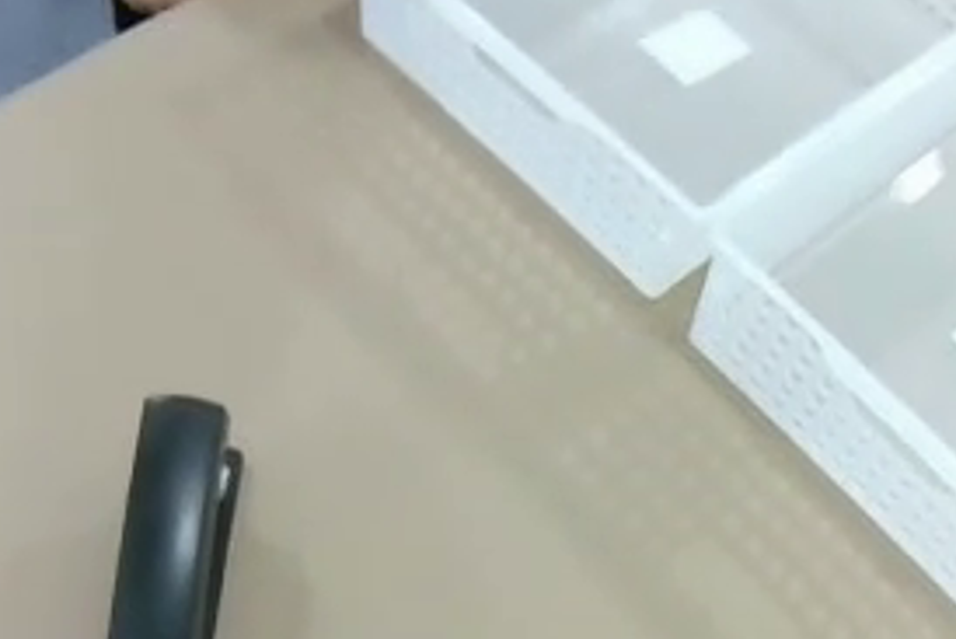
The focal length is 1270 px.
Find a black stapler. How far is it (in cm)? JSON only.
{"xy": [190, 469], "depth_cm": 40.3}
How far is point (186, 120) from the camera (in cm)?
53.2
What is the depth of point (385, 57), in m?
0.564
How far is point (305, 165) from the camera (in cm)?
53.1
